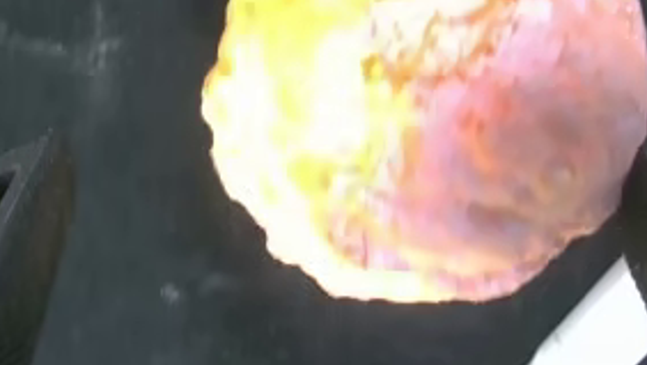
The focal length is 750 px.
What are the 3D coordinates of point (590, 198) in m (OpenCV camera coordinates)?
(0.041, 0.003, 0.117)

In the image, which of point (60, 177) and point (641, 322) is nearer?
point (60, 177)

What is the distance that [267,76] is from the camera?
0.114m

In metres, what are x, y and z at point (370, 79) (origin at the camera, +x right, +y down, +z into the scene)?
(0.006, -0.014, 0.105)

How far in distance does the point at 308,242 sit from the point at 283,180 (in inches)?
0.43

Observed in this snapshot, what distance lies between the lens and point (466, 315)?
0.588 feet

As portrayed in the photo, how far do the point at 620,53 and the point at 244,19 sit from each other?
0.057 m

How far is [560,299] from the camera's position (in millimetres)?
176

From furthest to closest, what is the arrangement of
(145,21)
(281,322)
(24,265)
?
(281,322), (145,21), (24,265)

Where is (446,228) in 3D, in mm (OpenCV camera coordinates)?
(18, 7, 112)

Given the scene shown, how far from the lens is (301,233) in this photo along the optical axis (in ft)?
0.392

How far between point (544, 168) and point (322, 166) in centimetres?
3.3

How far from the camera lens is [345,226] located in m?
0.114

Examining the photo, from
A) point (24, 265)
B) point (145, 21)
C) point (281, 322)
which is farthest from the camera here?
point (281, 322)

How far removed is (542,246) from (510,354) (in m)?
0.074

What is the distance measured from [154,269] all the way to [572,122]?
10.6 cm

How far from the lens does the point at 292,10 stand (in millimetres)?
111

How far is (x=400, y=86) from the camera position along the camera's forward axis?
10.4 centimetres

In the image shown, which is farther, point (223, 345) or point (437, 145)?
point (223, 345)

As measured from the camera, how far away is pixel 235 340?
0.606 feet

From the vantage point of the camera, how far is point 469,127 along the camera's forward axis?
0.106 m

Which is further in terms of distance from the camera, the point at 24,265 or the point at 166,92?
the point at 166,92

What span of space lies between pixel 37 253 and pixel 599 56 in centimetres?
8.7
